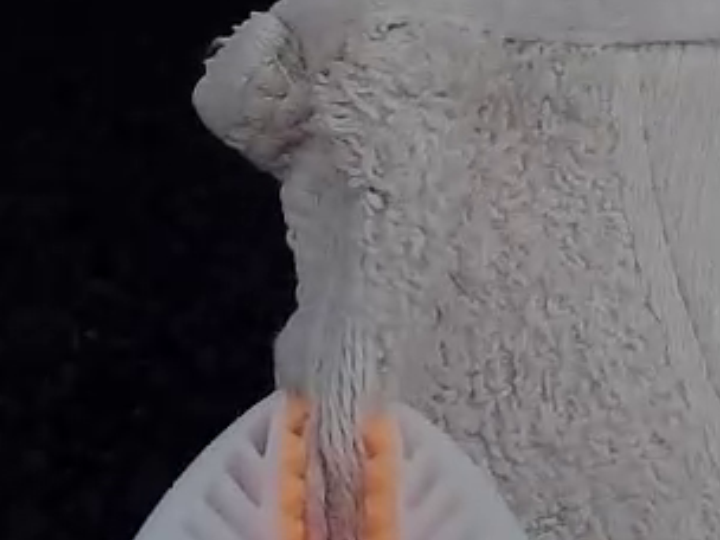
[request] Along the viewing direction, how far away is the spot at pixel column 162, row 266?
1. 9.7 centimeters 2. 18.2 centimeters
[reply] 2
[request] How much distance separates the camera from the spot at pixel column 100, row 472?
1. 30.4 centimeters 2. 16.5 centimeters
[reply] 2
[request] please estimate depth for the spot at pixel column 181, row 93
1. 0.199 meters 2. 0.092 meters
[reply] 1
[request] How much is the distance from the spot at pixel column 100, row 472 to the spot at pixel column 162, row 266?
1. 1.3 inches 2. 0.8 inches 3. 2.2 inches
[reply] 1
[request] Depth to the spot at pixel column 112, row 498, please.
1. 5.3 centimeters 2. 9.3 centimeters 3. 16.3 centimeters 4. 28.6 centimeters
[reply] 3
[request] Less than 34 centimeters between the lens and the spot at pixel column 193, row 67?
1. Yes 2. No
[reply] 1
